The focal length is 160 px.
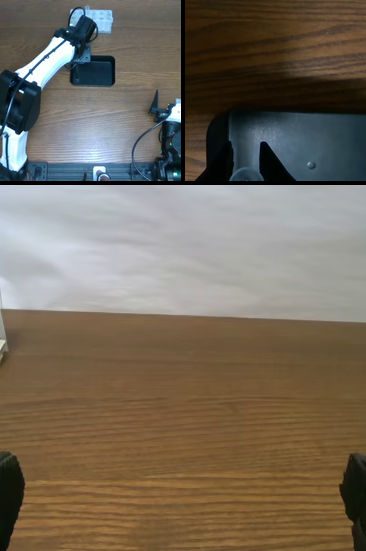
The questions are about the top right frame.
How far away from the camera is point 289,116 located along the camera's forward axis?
0.509ft

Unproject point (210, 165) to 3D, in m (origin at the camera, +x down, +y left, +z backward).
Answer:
(0.032, 0.028, -0.065)

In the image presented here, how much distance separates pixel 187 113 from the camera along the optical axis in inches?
5.56

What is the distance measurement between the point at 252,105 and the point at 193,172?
0.302ft

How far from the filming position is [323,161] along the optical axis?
0.545 feet

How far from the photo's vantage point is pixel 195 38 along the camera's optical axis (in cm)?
13.4

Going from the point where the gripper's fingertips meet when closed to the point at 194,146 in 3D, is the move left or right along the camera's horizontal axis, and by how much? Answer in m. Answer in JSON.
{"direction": "left", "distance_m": 0.061}

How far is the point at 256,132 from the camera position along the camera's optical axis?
0.15m

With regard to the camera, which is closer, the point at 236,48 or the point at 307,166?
the point at 236,48

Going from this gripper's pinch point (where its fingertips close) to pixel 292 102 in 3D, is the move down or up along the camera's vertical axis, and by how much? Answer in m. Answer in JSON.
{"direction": "up", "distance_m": 0.025}

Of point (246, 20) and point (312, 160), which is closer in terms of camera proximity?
point (246, 20)

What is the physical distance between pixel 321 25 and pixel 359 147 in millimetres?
120

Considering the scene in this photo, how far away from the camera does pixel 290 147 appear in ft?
0.52

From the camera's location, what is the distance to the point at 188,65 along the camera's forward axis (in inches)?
5.35

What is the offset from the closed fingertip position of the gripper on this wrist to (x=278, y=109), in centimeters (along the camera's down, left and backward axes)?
(-1.8, -2.0, -6.0)

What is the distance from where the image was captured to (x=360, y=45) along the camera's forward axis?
16.1cm

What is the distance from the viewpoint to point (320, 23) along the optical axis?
6.05 inches

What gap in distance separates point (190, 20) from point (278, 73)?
0.09 metres

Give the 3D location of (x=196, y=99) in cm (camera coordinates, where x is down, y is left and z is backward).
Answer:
(0.9, 7.3, -14.1)

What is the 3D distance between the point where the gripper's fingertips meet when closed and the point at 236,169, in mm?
72

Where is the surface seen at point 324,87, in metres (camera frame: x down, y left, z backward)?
(-0.002, -0.043, -0.160)

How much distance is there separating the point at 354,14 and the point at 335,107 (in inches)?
3.34

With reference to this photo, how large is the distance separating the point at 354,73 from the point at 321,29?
5.1cm

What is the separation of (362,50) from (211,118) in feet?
0.50
